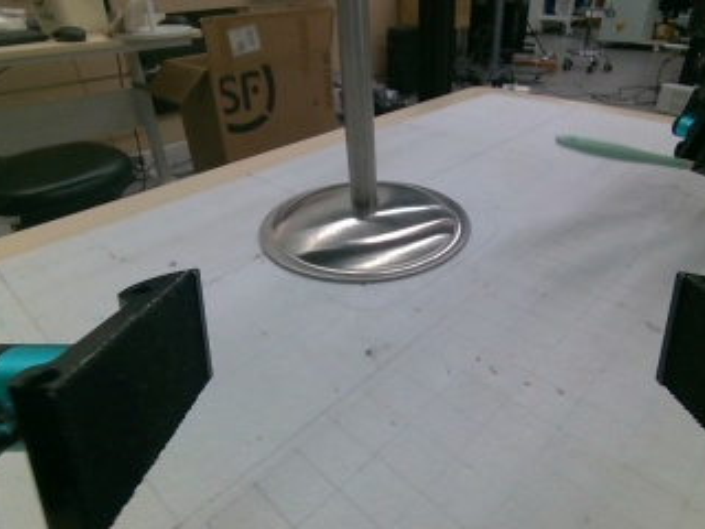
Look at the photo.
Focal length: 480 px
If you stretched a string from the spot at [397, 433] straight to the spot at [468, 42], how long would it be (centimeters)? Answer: 370.6 cm
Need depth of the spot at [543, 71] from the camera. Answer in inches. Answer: 133.9 in
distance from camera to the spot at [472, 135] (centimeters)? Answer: 53.6 cm
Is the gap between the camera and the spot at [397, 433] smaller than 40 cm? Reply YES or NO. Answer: YES
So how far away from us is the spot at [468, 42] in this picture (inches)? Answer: 133.9 in
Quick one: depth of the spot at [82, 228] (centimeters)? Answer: 37.7 cm
